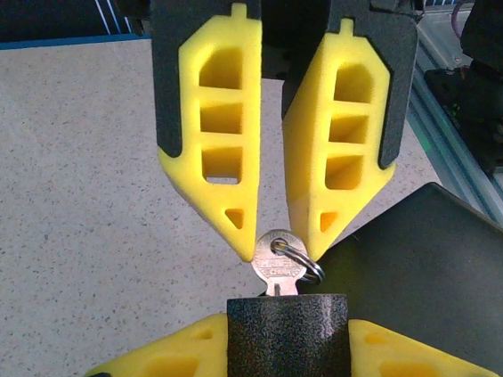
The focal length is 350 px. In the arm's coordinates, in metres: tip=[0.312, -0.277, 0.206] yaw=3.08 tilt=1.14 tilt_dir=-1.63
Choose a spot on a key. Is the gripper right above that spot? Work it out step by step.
Key: at (279, 261)
Where the gripper would land: (289, 340)
Offset right in the image ≈ -0.002 m
Offset up in the image ≈ 0.019 m
Image right, in the arm's axes = (cos(yaw), sin(yaw)) = (cos(3.08), sin(3.08)) = (-0.998, 0.062)
Image up, in the arm's axes = (-sin(yaw), cos(yaw)) = (-0.062, -0.998)
Move = offset right × image right + offset up × image up = -0.002 × (-0.998, 0.062) + 0.019 × (-0.062, -0.998) = (0.001, -0.019) m
Goal = tip + move = (0.312, -0.277) + (0.001, -0.019) = (0.313, -0.296) m
Distance to move = √(0.001² + (-0.019)²) = 0.019 m
Lined up (within 0.02 m)? 0.019 < 0.02, so yes
